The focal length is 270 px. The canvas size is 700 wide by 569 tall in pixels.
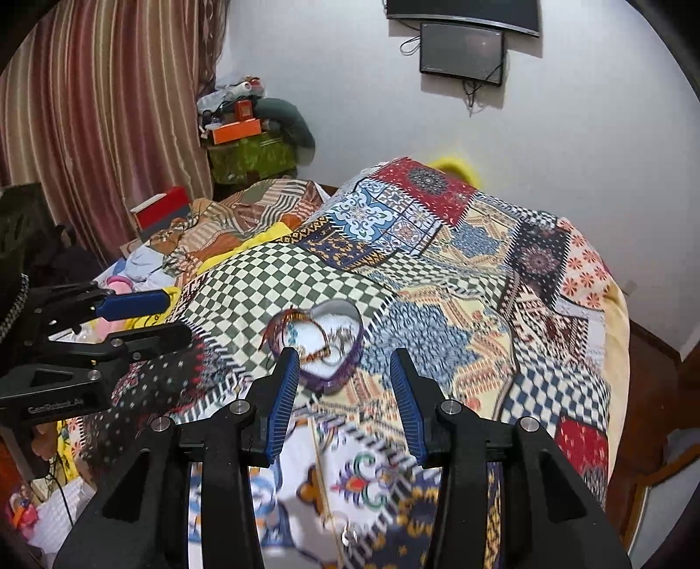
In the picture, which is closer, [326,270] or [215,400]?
[215,400]

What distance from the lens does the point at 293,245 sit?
0.407m

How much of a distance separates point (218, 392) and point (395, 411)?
0.575 feet

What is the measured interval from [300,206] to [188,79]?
54.74 inches

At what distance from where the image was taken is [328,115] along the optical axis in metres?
1.397

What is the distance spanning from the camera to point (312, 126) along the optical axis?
1.501 meters

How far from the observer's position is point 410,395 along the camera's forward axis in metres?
0.087

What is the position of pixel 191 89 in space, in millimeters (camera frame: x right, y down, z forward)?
(-993, -1332, 1223)

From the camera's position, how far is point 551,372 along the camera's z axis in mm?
242

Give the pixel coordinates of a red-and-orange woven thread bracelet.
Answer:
[306, 324]

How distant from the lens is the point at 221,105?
1288 millimetres

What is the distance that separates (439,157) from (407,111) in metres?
0.297

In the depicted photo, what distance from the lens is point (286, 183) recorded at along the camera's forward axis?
1085 mm

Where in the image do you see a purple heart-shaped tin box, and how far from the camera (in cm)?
(326, 346), 26.7 cm

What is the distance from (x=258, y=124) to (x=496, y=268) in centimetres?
142.4

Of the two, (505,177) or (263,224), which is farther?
(505,177)

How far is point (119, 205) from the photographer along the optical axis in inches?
46.96

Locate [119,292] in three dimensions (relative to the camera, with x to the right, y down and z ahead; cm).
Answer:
(-61.2, 0.7, 56.3)

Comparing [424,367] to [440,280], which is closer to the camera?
[424,367]

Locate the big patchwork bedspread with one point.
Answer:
[460,272]
